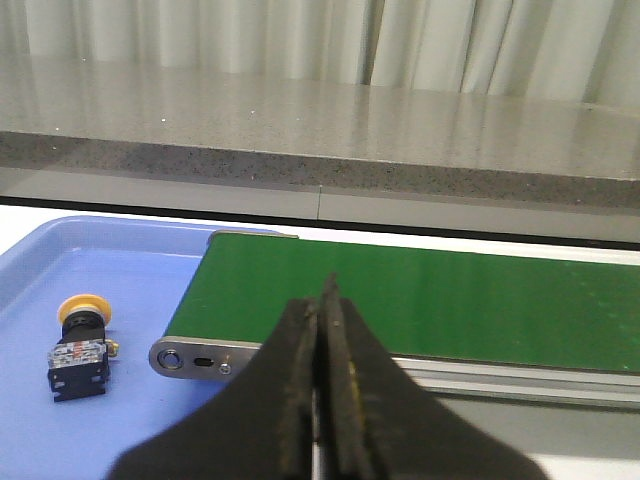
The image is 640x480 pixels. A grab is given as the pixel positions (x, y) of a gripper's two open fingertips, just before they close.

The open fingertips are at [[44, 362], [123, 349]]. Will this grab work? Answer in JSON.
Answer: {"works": false, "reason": "blocked"}

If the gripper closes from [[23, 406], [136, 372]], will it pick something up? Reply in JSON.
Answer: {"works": true}

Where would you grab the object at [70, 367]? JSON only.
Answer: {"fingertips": [[34, 338], [130, 331]]}

